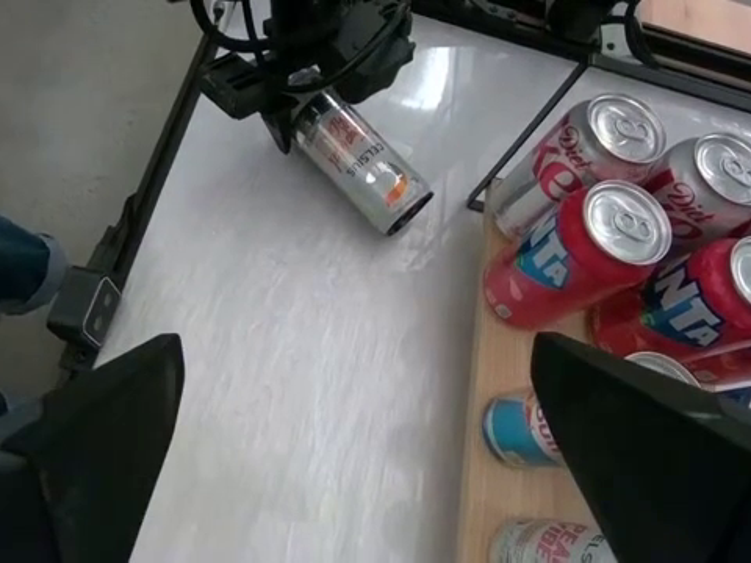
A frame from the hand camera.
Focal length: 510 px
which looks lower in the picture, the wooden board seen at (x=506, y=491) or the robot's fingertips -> The wooden board seen at (x=506, y=491) is lower in the picture.
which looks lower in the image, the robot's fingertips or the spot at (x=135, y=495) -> The spot at (x=135, y=495) is lower in the image.
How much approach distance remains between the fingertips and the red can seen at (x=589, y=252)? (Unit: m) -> Estimated 0.174 metres.
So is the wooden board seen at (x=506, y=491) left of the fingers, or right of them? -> Right, that's it.
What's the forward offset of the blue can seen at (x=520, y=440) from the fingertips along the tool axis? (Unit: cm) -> About 15.6 centimetres along the axis.
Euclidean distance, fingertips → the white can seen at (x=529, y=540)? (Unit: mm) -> Estimated at 254 millimetres.
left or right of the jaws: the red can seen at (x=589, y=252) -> From what I can see, right.
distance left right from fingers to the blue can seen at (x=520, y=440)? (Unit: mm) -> About 117 millimetres right.
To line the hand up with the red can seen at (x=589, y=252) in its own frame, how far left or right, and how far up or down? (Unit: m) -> It's 0.146 metres right and 0.027 metres down in the gripper's frame.
